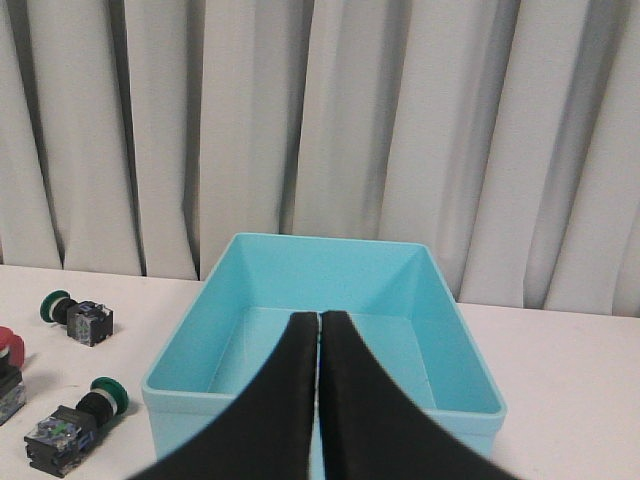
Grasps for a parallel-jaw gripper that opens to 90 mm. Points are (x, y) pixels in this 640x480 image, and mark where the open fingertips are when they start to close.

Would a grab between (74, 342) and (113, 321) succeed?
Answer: Yes

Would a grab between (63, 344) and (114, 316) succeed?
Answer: Yes

